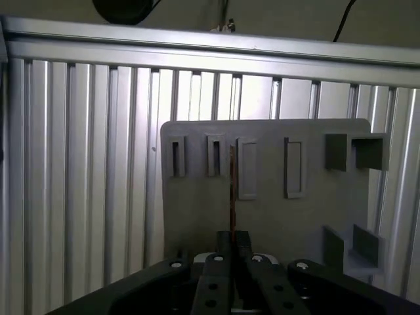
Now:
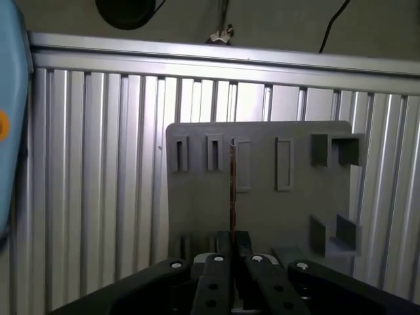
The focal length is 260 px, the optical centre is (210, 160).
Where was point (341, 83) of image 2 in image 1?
[359, 76]
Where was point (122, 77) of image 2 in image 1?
[111, 69]
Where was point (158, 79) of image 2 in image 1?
[152, 71]
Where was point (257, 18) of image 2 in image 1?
[259, 14]
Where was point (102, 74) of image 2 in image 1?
[87, 65]
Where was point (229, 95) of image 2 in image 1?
[232, 89]
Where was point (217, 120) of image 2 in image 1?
[219, 118]
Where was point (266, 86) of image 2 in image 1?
[274, 80]
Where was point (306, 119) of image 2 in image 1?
[319, 116]
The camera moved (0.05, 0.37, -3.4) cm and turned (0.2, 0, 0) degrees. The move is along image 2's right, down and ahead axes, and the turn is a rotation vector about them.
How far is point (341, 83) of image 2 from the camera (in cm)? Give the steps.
Same point in image 1: (359, 76)
Lens distortion: small
Corrected for the turn = (359, 76) rotated by (-0.2, 0, 0) degrees = (359, 77)
Shift in x = 359 − 341 = 18 px
Pixels from centre = 359 − 210 = 149 px
Depth = (focal length × move right − pixels from centre × move ahead) / shift = (260 × 0.05 − 149 × (-3.4)) / 18 = (13 − (-506.6)) / 18 = 519.6 / 18 = 28.9 cm
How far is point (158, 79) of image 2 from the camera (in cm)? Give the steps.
Same point in image 1: (152, 71)
Lens distortion: small
Corrected for the turn = (152, 71) rotated by (-0.2, 0, 0) degrees = (152, 72)
Shift in y = 72 − 79 = -7 px, too small to triangulate
Depth ≈ 28.3 cm
